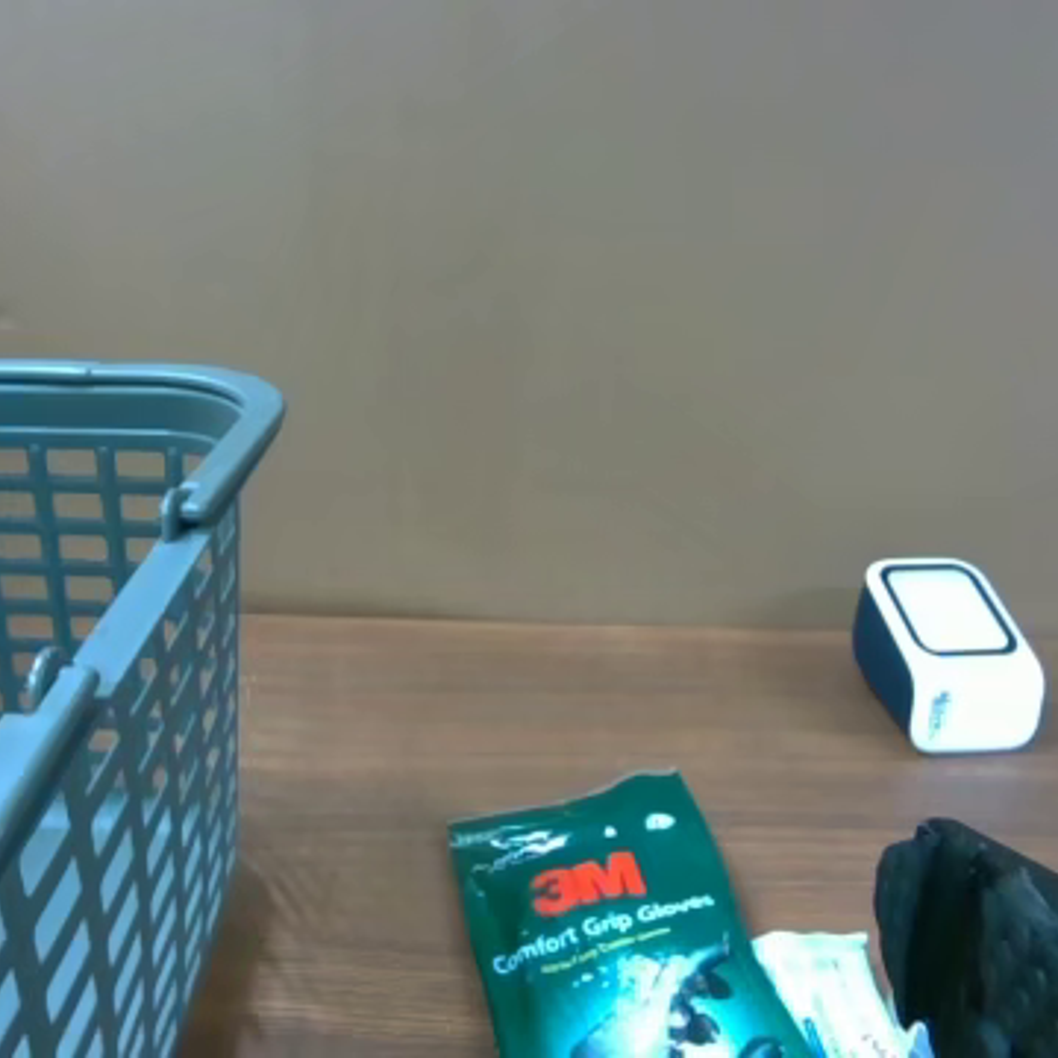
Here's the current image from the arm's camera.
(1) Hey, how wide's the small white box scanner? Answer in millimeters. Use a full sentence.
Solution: The real-world width of the small white box scanner is close to 104 mm.
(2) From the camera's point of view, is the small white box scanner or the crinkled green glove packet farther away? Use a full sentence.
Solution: Comparing the small white box scanner and the crinkled green glove packet, the more distant object is the small white box scanner.
